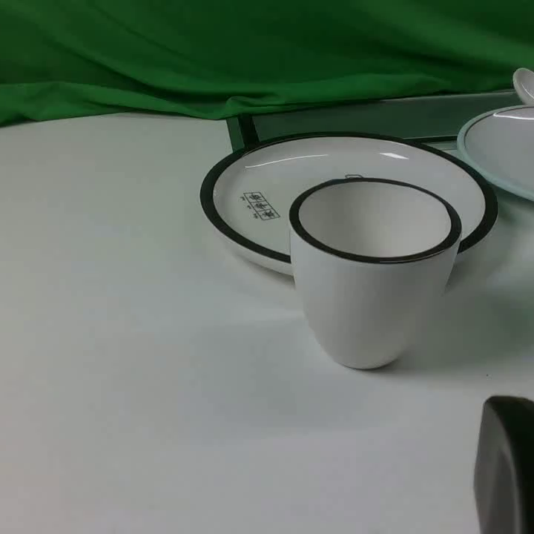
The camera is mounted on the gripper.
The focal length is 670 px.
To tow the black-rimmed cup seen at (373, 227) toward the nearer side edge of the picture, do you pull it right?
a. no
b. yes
b
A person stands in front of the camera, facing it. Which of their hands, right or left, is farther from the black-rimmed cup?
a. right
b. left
a
